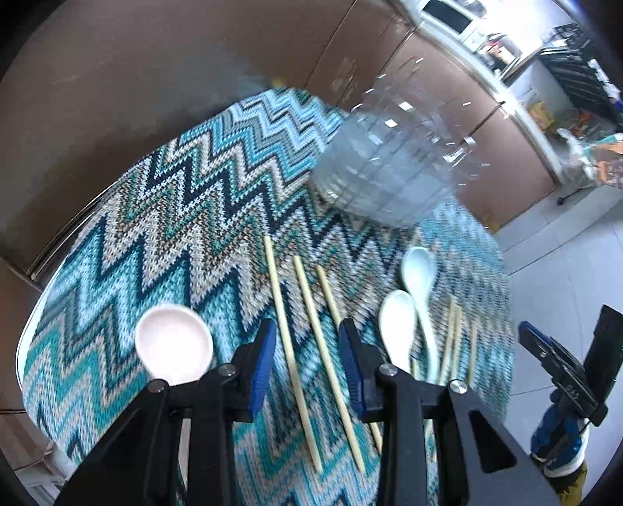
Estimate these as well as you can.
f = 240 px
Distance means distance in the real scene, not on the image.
- the point at (289, 413) distance from the point at (444, 103): 42.8 inches
- the point at (245, 99) distance from the point at (363, 208): 9.6 inches
- the point at (133, 374) distance from the point at (246, 458): 3.7 inches
- depth of the point at (289, 413): 5.7 inches
- the point at (246, 458) depth: 4.6 inches
- closer: the point at (363, 208) or the point at (133, 374): The point at (133, 374)
- the point at (245, 99) distance from lens: 11.3 inches
